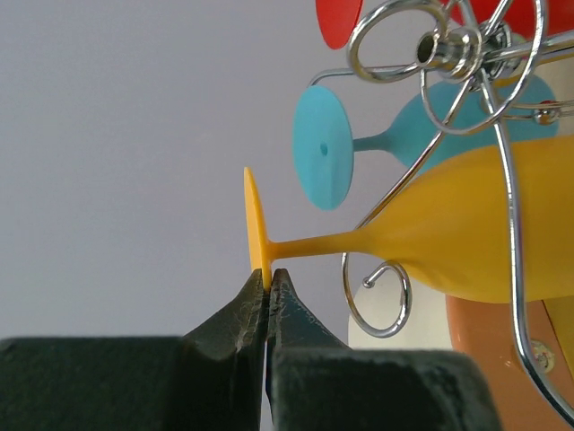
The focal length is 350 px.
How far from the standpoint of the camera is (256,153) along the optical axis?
0.449 m

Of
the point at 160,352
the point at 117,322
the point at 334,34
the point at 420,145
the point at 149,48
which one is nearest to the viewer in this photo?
the point at 160,352

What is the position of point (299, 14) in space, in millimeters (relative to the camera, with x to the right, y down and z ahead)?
(10, -259, 440)

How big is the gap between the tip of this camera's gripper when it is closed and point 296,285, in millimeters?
352

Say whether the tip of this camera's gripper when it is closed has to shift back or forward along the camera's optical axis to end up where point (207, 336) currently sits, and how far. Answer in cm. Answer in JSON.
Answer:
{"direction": "back", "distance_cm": 7.0}

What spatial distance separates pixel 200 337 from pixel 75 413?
0.049 meters

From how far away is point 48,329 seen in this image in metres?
0.404

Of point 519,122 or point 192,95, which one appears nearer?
point 519,122

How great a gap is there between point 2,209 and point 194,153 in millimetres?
213

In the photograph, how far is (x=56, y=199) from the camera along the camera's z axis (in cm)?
38.8

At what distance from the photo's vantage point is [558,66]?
32.1 cm

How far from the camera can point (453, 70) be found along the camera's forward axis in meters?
0.124

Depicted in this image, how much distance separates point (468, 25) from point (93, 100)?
0.391 m

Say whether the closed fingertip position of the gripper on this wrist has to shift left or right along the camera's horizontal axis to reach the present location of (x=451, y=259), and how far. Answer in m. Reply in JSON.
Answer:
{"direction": "right", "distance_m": 0.075}

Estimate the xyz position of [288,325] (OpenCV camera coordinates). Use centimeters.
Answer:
(-0.1, 2.6, 8.6)

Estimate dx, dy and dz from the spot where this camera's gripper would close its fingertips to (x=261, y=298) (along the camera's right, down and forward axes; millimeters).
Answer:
(-1, 0, -40)

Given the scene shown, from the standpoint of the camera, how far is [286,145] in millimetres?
461

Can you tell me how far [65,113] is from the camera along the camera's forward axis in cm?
37.7

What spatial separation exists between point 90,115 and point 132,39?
0.097m

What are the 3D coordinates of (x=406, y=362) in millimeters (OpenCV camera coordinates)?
(11, 14, 33)

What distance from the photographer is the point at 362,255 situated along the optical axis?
51.7 centimetres

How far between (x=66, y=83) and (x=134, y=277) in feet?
0.750

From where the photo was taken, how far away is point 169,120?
16.19 inches

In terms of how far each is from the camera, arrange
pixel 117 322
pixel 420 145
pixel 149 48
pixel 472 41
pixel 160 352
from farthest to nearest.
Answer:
pixel 117 322, pixel 149 48, pixel 420 145, pixel 472 41, pixel 160 352

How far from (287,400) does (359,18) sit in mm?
186

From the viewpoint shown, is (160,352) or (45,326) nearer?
(160,352)

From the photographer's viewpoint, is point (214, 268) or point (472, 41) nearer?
point (472, 41)
